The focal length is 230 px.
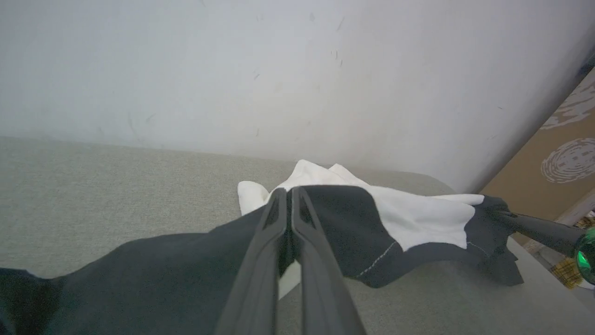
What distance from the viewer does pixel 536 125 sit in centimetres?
86.8

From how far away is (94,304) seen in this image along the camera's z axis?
0.550 ft

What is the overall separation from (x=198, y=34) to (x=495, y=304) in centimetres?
63.6

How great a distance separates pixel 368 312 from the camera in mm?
234

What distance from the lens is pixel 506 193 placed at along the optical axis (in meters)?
0.874

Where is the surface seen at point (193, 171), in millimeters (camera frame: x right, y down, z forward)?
(-158, 14, 354)

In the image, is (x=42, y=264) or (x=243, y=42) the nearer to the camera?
(x=42, y=264)

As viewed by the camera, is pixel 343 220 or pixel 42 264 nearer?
pixel 343 220

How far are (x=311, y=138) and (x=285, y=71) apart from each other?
0.195 m

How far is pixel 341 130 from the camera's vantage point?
63.2cm

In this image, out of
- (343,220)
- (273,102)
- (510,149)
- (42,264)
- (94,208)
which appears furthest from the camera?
(510,149)

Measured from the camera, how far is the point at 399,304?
0.255 meters

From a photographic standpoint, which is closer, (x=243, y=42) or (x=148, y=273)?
(x=148, y=273)

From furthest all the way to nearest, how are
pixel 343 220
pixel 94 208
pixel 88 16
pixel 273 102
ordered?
pixel 273 102, pixel 88 16, pixel 94 208, pixel 343 220

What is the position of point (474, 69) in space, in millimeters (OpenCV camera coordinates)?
(510, -264, 628)

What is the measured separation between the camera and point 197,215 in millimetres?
275

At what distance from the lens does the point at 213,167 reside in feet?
1.250

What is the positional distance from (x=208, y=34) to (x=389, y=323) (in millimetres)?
511

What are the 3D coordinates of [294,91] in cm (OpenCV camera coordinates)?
(-0.2, -16.4, 52.8)

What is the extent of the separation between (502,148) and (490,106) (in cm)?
28.5

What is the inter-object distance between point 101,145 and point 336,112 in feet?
1.604

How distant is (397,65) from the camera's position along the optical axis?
0.557 meters

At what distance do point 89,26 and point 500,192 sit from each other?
1.326 meters
